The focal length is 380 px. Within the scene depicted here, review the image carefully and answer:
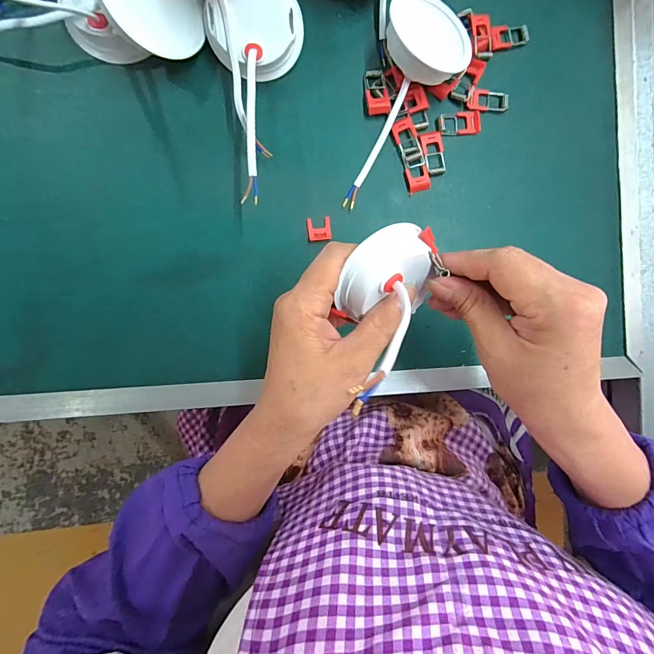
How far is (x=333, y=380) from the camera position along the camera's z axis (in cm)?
21.1

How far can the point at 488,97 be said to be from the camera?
304 mm

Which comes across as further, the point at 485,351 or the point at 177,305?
the point at 177,305

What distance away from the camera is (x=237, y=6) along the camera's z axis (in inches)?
10.27

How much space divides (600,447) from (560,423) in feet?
0.108

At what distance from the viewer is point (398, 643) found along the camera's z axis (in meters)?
0.174

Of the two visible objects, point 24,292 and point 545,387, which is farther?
point 24,292

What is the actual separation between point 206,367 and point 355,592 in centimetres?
19.5

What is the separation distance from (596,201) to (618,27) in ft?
0.524

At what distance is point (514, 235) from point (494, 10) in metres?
0.196

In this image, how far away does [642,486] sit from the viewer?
0.687 feet

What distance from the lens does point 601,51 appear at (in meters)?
0.302

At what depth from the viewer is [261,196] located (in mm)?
305

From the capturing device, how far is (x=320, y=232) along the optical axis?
0.309 m

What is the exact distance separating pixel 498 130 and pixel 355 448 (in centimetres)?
30.9

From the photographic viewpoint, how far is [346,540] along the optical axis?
21.9 centimetres

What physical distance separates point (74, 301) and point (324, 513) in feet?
0.817

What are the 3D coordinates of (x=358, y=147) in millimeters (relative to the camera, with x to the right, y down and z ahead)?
(28, -151, 305)

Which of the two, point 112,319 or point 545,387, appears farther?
point 112,319

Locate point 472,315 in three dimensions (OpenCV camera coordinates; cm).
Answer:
(8.5, -0.7, 21.0)

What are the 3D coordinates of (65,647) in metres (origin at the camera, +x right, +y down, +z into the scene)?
(-0.144, 0.179, 0.240)
